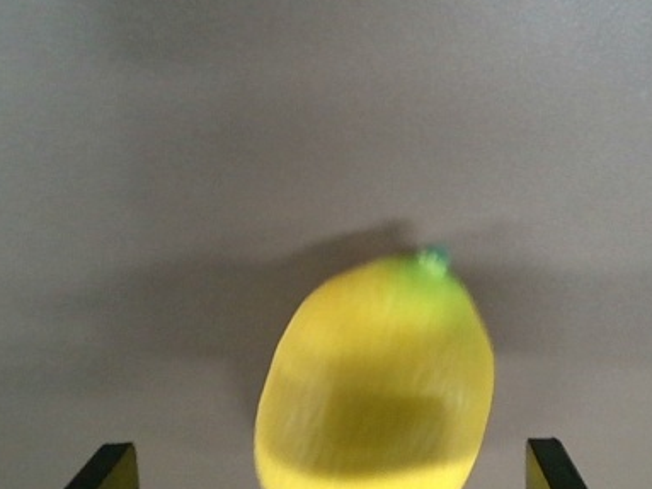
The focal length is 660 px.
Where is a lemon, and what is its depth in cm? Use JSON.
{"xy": [378, 389], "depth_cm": 15.2}
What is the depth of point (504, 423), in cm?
22.1
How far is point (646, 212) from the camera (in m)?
0.19
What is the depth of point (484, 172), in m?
0.19
